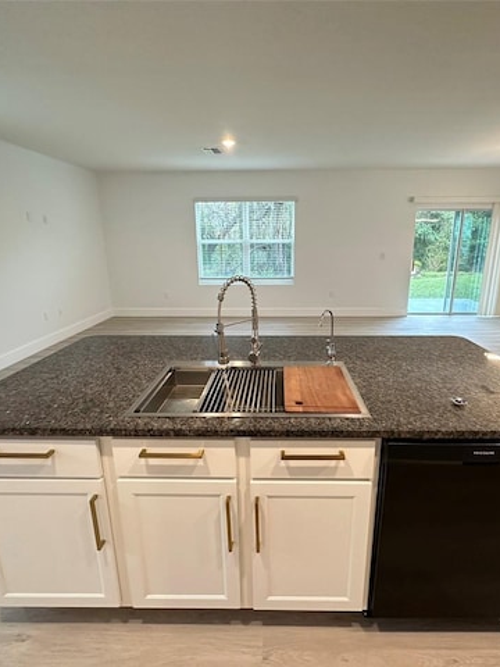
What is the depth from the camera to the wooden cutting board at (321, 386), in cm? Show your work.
Edges: (283, 400), (358, 400)
Physical span across the view ~ 27.5 cm
Span in pixels = 358 - 283 = 75 px
Focal length ~ 360 px
Depth = focal length * physical span / span in pixels = 360 * 27.5 / 75 = 132.0 cm
